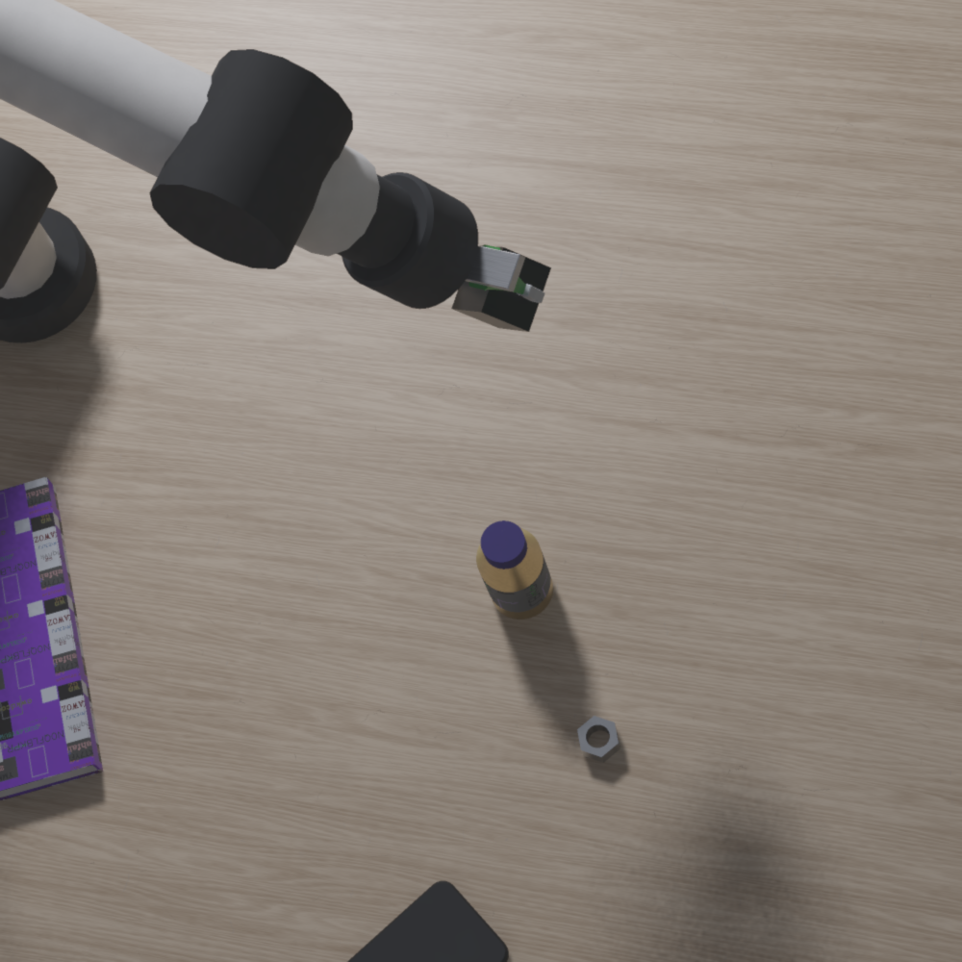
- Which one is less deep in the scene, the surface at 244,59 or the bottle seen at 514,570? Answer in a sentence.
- The surface at 244,59 is closer.
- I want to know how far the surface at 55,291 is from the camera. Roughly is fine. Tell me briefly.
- Approximately 168 centimetres.
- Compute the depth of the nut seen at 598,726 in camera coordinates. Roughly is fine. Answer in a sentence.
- It's about 150 centimetres away.
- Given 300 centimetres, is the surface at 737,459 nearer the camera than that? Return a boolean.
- true
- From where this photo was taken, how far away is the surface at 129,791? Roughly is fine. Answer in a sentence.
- It's 155 centimetres away.
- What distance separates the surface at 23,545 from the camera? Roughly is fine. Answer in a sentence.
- That's 161 centimetres.
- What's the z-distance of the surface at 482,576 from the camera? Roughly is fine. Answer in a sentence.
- That's 150 centimetres.
